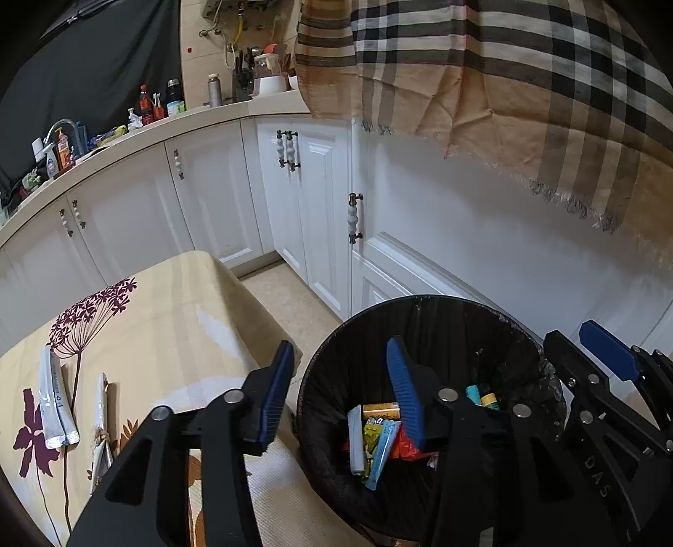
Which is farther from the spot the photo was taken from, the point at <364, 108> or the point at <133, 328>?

the point at <364, 108>

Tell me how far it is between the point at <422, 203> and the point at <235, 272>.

approx. 0.990 metres

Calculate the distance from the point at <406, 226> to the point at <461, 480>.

approx. 0.433 metres

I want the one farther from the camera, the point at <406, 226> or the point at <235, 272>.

the point at <235, 272>

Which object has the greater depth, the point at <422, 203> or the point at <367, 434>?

the point at <422, 203>

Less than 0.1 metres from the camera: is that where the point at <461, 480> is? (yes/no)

yes

